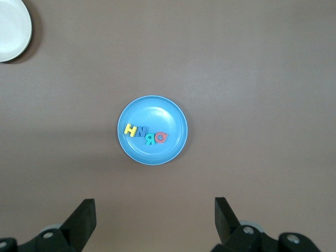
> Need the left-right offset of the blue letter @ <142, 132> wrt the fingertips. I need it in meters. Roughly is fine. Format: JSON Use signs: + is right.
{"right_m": -0.06}
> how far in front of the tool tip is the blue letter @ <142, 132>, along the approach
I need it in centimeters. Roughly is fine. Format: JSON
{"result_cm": 43}
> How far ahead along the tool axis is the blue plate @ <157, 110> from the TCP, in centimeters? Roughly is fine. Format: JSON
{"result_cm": 43}
